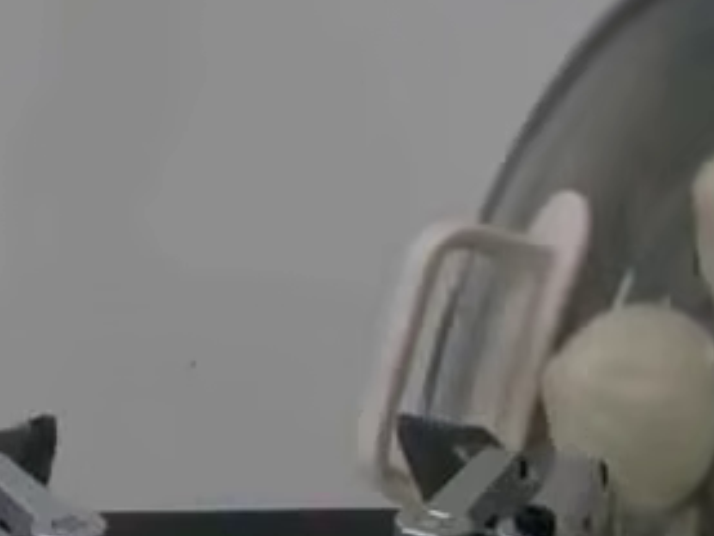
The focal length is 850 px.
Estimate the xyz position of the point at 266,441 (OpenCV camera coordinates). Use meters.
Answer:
(-0.062, 0.117, 0.576)

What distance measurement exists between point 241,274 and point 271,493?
0.15 m

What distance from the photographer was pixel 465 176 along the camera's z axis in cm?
59.6

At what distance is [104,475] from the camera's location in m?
0.55

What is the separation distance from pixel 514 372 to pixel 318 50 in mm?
289

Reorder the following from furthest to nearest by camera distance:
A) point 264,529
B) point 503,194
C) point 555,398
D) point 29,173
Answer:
1. point 29,173
2. point 503,194
3. point 555,398
4. point 264,529

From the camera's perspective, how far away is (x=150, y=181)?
550mm

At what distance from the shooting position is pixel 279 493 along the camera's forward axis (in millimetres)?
579

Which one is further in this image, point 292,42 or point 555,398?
point 292,42

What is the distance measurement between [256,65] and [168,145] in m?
0.08

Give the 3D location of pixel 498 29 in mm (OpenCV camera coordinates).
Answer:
(93, -161, 596)

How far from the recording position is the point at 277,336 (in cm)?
57.4

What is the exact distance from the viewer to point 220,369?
567mm

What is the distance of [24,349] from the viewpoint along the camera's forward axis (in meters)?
0.54

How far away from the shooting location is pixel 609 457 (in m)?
0.33

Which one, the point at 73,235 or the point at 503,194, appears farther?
the point at 73,235

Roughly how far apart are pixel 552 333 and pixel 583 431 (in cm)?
4.1

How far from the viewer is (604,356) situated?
339mm

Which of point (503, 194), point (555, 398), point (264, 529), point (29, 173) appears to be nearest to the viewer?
point (264, 529)

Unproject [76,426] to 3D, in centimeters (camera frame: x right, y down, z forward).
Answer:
(-18.8, 10.7, 54.9)

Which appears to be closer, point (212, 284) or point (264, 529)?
point (264, 529)

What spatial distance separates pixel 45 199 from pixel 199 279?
0.383ft

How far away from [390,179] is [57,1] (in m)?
0.25
